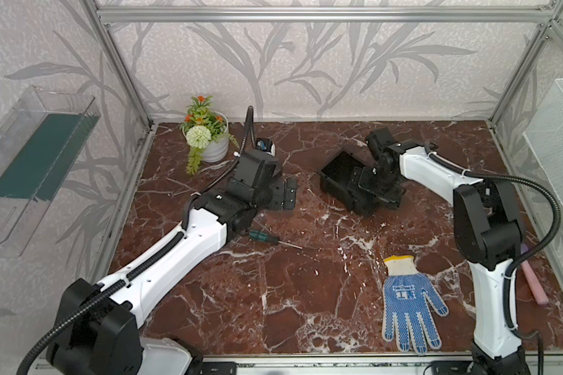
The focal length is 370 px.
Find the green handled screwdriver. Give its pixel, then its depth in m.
(260, 234), 0.943 m
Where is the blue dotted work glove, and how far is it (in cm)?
(408, 295), 86.3 cm
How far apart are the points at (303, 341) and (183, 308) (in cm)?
28.9
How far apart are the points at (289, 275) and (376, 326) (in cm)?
23.0
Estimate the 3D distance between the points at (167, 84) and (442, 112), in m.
0.93
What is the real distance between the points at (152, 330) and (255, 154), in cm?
50.5
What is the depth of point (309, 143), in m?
1.18
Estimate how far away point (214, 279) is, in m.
0.90
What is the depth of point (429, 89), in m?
1.20
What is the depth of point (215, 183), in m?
0.64
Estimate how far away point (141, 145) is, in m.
1.24
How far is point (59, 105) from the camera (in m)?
0.88
